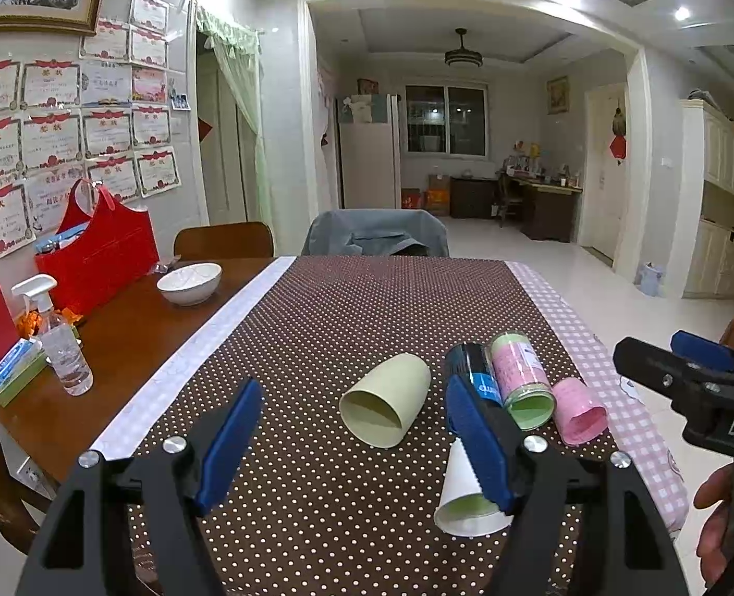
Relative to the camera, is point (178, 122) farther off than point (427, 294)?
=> Yep.
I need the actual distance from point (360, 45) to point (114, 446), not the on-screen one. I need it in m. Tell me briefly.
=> 4.63 m or so.
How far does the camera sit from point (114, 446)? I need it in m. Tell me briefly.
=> Approximately 0.29 m.
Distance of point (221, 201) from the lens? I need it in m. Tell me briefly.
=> 2.28 m, roughly.
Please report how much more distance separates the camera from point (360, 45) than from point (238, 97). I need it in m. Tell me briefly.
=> Roughly 1.57 m.
